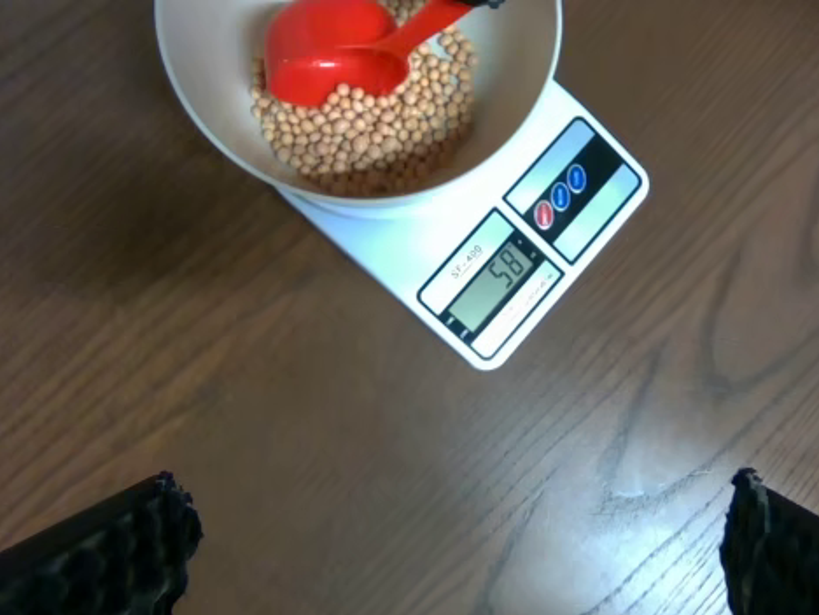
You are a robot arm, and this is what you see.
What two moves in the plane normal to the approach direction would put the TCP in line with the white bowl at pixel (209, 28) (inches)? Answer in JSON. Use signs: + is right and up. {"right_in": -4.4, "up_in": 3.0}
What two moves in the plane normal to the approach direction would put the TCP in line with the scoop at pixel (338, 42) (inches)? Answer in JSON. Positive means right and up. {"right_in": -2.0, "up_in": 2.8}
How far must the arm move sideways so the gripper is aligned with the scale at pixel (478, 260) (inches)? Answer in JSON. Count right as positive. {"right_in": 0.3}
